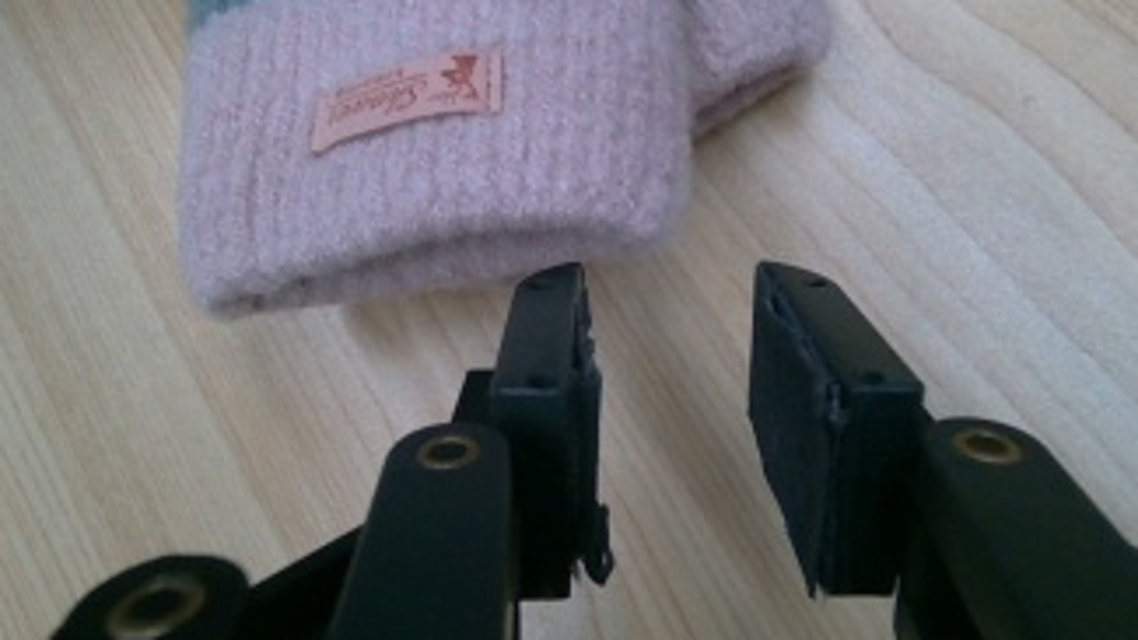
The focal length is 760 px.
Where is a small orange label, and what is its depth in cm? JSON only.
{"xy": [407, 103], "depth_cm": 10.8}
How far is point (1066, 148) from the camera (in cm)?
13.4
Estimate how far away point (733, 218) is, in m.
0.138
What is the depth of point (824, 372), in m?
0.077
